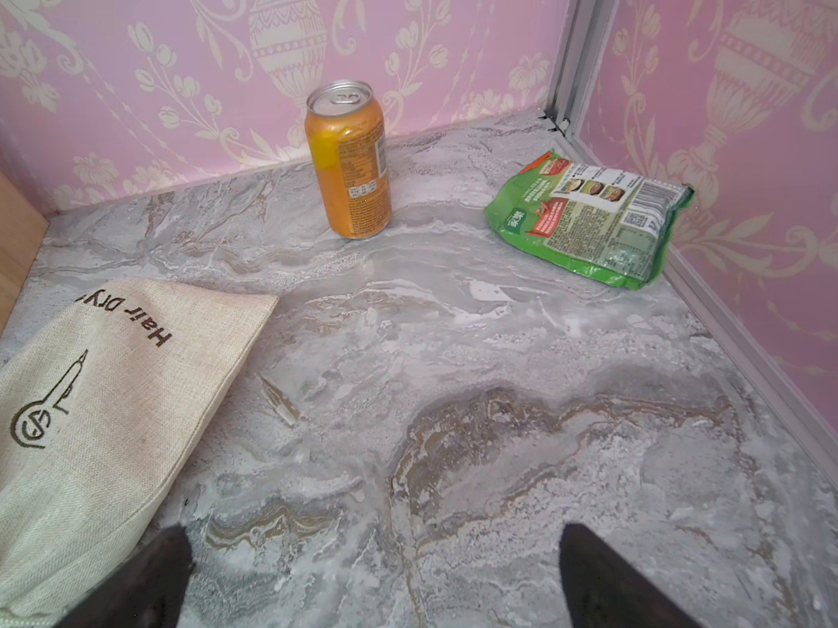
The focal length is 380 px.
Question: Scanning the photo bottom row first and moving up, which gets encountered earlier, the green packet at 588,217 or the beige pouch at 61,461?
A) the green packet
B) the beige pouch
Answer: B

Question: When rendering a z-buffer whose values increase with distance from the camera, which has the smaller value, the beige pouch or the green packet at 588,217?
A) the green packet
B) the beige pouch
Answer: B

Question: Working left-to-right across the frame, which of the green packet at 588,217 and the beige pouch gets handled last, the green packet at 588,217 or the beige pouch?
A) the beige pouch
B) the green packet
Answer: B

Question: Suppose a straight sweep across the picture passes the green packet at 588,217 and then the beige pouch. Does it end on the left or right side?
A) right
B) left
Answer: B

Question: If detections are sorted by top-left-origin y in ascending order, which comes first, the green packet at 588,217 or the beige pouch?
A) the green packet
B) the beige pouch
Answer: A

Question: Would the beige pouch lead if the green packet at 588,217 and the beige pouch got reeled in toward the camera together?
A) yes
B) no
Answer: A

